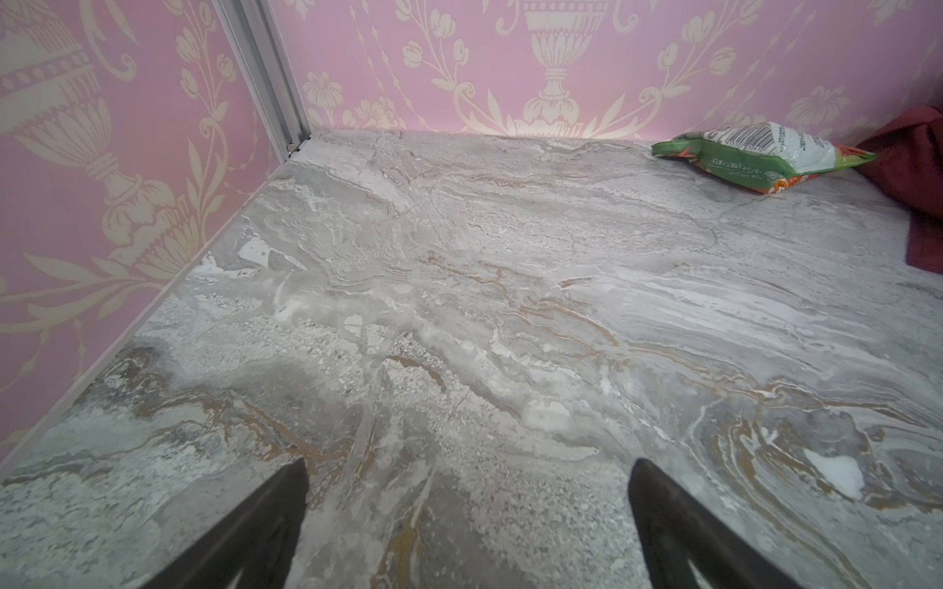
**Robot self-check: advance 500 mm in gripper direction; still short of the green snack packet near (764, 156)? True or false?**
False

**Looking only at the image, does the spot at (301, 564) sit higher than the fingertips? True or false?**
False

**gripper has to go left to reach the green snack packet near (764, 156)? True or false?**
False

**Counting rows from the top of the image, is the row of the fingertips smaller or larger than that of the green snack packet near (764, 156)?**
Larger

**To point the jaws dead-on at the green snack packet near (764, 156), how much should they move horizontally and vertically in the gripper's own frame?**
236 mm to the right, 58 mm up

